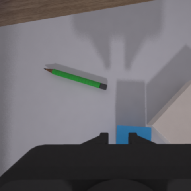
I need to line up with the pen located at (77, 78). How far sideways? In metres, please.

Left by 0.064 m

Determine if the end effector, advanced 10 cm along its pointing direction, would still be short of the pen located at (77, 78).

Nope

